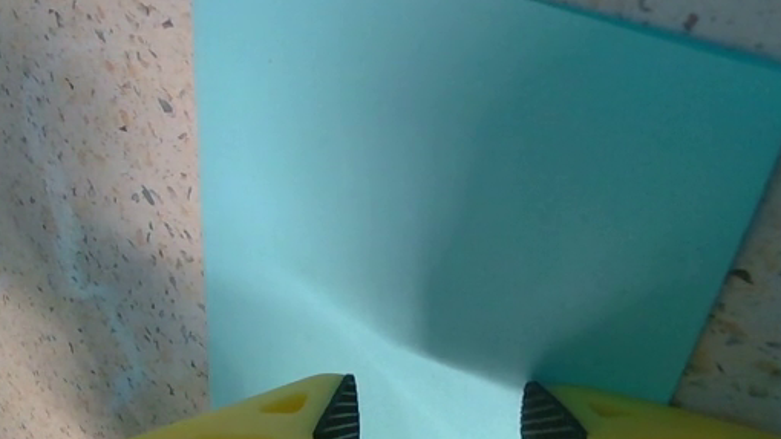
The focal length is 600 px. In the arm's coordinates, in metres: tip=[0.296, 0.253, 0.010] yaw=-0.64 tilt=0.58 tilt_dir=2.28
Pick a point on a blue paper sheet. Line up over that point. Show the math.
Blue paper sheet: pixel (475, 190)
Spot straight below the gripper: (469, 382)
Offset right in the picture ~ 0.002 m
Offset up in the picture ~ 0.034 m
Picture right, in the arm's axes = (cos(yaw), sin(yaw)) = (cos(-0.64), sin(-0.64)) = (0.802, -0.597)
Picture up, in the arm's axes = (-sin(yaw), cos(yaw)) = (0.597, 0.802)
Move = offset right * picture right + offset up * picture up = 0.002 * (0.802, -0.597) + 0.034 * (0.597, 0.802) = (0.022, 0.026) m
Target = tip + move = (0.296, 0.253) + (0.022, 0.026) = (0.318, 0.279) m
Length of the move = sqrt(0.022**2 + 0.026**2) = 0.034 m
Already lined up (within 0.02 m)? 0.034 >= 0.02, so no
